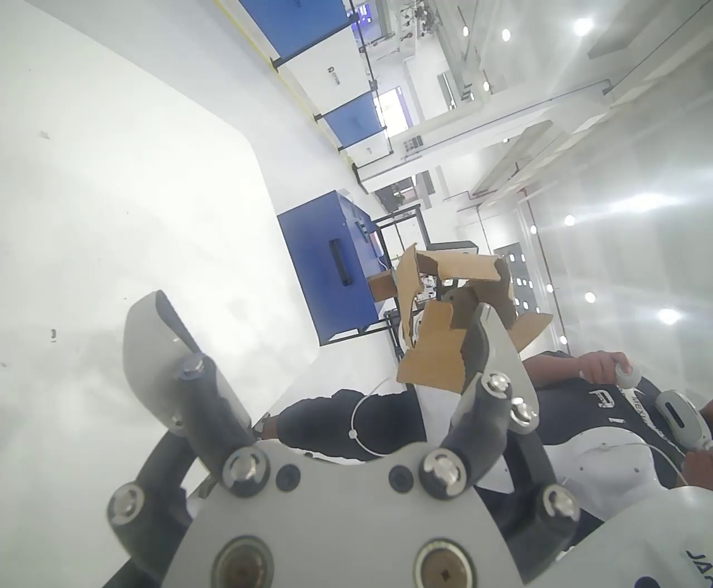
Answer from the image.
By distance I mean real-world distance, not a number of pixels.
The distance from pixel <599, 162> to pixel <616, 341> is 3.287 m.
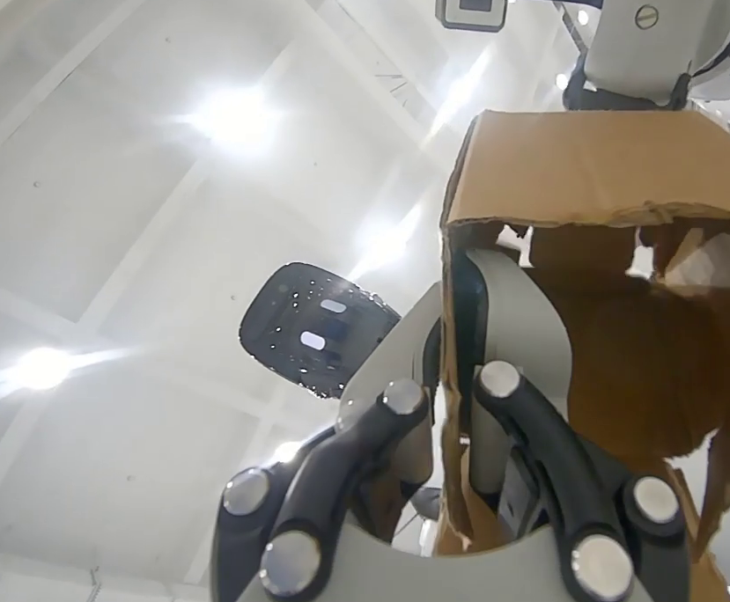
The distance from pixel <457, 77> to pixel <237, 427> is 3.980 m.
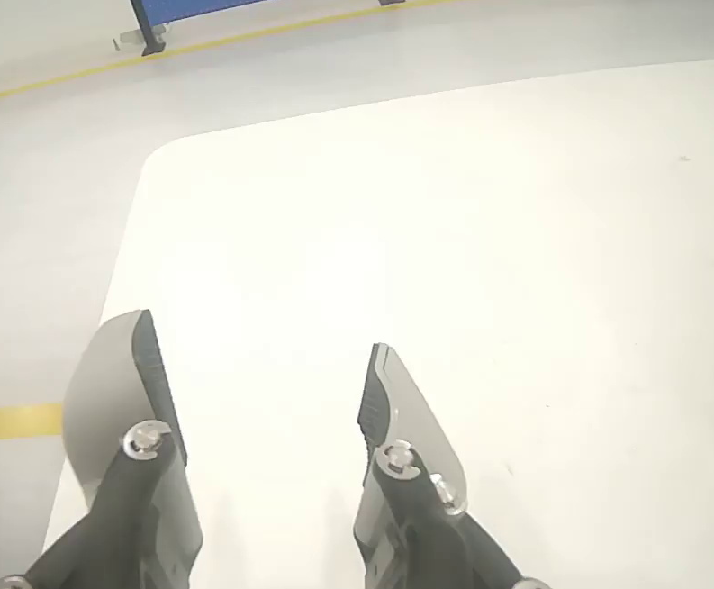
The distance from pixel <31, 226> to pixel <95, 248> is 0.492 m.
